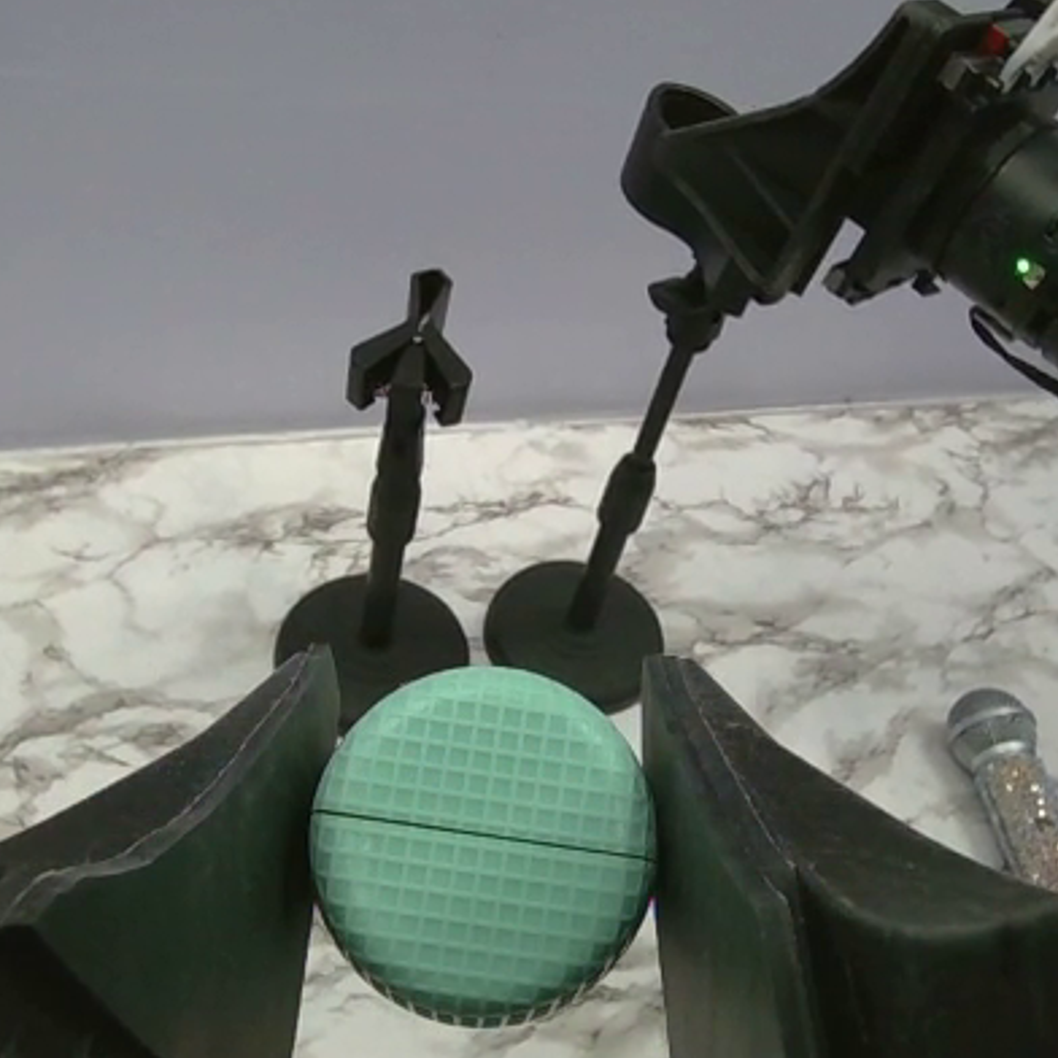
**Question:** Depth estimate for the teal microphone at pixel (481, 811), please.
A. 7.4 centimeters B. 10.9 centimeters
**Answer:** B.

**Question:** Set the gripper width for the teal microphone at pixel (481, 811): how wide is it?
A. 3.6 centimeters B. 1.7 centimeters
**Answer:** A.

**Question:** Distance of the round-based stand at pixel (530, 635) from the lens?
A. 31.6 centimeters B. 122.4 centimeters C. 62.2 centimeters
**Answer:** C.

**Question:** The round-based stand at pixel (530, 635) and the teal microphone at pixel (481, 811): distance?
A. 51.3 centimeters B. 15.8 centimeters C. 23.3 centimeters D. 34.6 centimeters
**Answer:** A.

